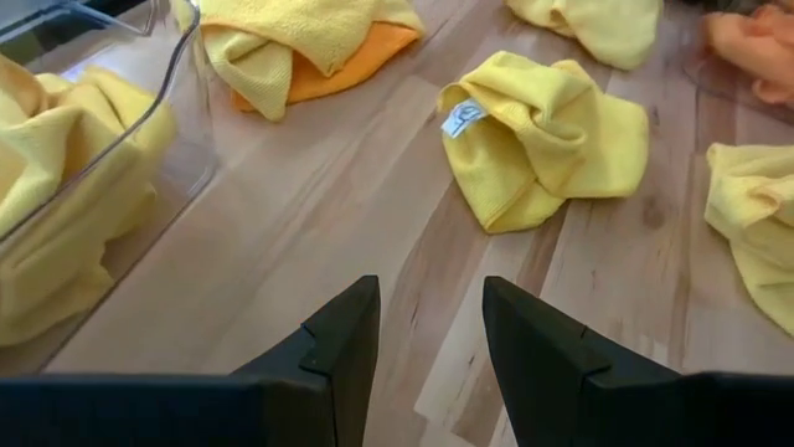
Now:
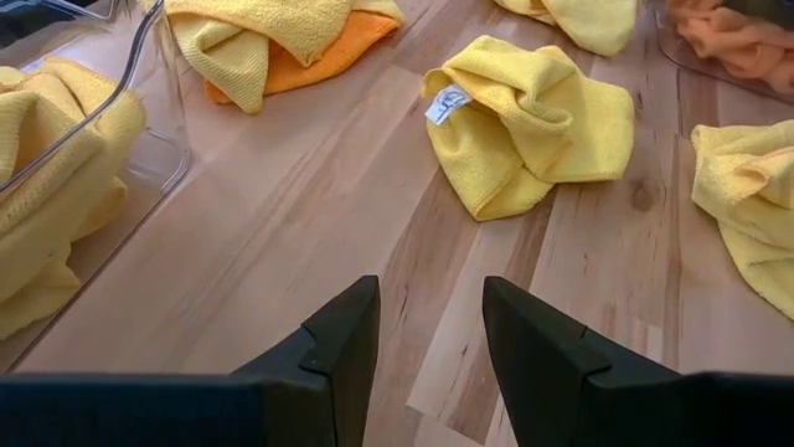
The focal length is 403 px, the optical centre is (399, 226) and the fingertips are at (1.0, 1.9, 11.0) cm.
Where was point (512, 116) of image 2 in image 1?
[527, 133]
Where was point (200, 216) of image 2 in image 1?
[224, 219]
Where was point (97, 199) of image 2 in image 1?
[130, 204]
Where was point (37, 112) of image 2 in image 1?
[82, 126]
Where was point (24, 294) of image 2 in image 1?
[61, 292]
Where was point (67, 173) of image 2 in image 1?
[107, 182]
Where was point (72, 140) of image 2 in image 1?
[113, 153]
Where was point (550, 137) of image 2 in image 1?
[563, 153]
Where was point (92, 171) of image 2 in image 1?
[128, 180]
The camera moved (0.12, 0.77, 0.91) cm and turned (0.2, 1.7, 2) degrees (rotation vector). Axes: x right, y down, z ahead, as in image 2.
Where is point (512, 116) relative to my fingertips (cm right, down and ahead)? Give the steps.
Match in image 1: (527, 133)
Lens distortion: small
With the camera's turn undone = (527, 133) rotated by (-0.2, -1.7, -2) degrees = (511, 131)
Shift in y = 131 - 116 = 15 px
Pixels from centre = 131 - 226 = -95 px
Depth = (focal length * move down - pixels from centre * move ahead) / shift = (403 * 0.77 - (-95) * 0.91) / 15 = (310.31 - (-86.45)) / 15 = 396.76 / 15 = 26.5 cm
Right of the camera = (x - centre x) * depth / focal length = (512 - 399) * 26.5 / 403 = 7.4 cm
Down from the camera = (y - centre y) * depth / focal length = (116 - 226) * 26.5 / 403 = -7.2 cm
From the fingertips = (right, down, depth) - fingertips = (7.4, -7.2, 26.5) - (1.0, 1.9, 11.0) = (6.4, -9.1, 15.5) cm
Between the fingers? no
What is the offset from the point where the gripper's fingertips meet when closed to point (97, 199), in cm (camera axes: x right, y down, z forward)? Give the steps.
Match in image 1: (130, 204)
Lens distortion: small
With the camera's turn undone = (130, 204) rotated by (-0.2, -1.7, -2) degrees = (112, 215)
Shift in y = 215 - 199 = 16 px
Pixels from centre = 215 - 226 = -11 px
Depth = (focal length * move down - pixels from centre * move ahead) / shift = (403 * 0.77 - (-11) * 0.91) / 16 = (310.31 - (-10.01)) / 16 = 320.32 / 16 = 20.0 cm
Right of the camera: about -15.2 cm
Down from the camera: about -1.4 cm
From the fingertips = (right, down, depth) - fingertips = (-15.2, -1.4, 20.0) - (1.0, 1.9, 11.0) = (-16.2, -3.3, 9.0) cm
Between the fingers? no
